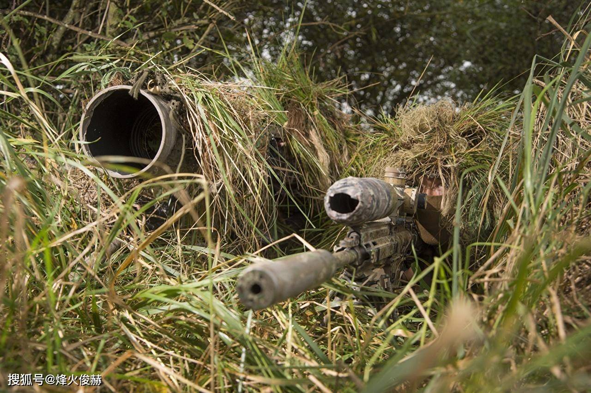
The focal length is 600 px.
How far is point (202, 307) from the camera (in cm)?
70.5
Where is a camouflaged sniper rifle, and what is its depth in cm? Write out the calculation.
Position in the image: (360, 245)
Edges: (243, 302), (439, 197)
Span in pixels = √((439 - 243)² + (302 - 197)²) = 222 px
Real span ≈ 28.0 cm
Depth = focal length × real span / span in pixels = 600 × 28.0 / 222 = 75.7 cm
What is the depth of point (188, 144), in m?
0.928
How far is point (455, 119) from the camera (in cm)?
107.4
